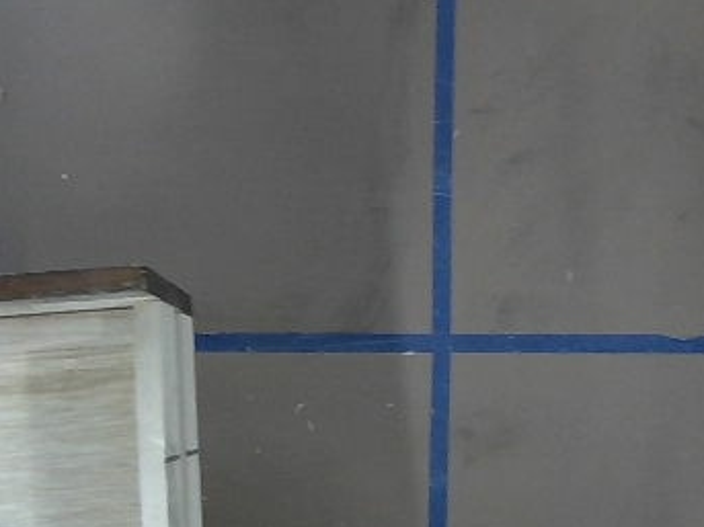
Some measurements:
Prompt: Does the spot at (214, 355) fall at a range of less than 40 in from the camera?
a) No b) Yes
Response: b

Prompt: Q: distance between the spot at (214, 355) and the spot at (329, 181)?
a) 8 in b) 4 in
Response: b

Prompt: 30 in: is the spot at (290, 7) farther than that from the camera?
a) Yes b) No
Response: b

